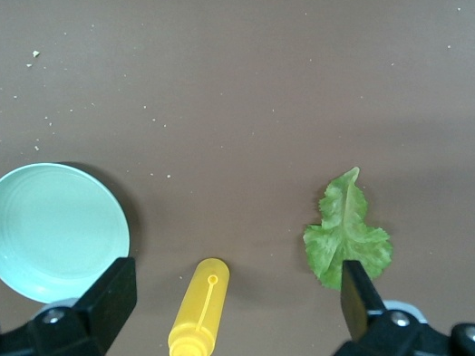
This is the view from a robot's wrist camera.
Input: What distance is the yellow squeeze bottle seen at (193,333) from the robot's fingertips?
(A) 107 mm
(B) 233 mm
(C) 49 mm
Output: (B) 233 mm
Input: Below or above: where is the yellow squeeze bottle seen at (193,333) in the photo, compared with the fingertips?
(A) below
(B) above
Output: (A) below
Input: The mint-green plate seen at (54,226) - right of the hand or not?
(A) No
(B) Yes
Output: (A) No
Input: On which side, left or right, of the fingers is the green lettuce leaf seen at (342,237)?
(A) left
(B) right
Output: (B) right
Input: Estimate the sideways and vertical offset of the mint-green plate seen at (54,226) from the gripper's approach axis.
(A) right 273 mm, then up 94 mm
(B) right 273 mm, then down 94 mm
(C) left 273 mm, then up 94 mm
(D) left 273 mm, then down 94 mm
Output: (D) left 273 mm, then down 94 mm
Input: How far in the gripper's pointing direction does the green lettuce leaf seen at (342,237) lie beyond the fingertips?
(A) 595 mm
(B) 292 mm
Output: (B) 292 mm
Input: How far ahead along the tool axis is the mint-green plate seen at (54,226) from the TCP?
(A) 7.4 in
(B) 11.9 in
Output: (B) 11.9 in
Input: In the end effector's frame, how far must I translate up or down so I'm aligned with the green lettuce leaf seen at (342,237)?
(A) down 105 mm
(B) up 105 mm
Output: (A) down 105 mm
